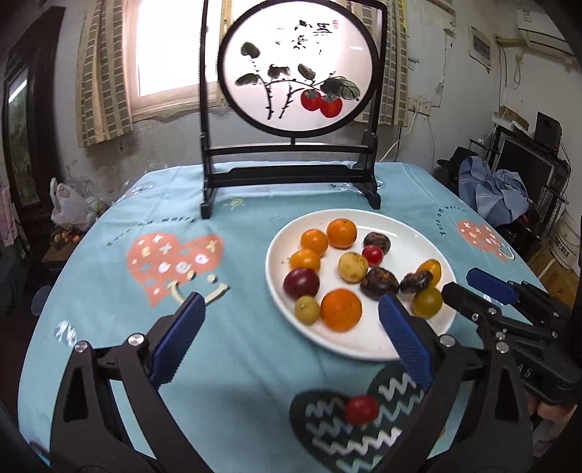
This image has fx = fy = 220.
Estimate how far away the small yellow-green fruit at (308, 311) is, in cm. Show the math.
True size ~ 2.8 cm
Edges: (297, 299), (316, 320)
Size in the image = sqrt((316 - 297)**2 + (320 - 299)**2) = 28 px
Depth = focal length * true size / size in the image = 220 * 2.8 / 28 = 22.0 cm
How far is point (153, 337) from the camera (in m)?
0.068
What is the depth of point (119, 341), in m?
0.175
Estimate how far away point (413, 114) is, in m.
0.969
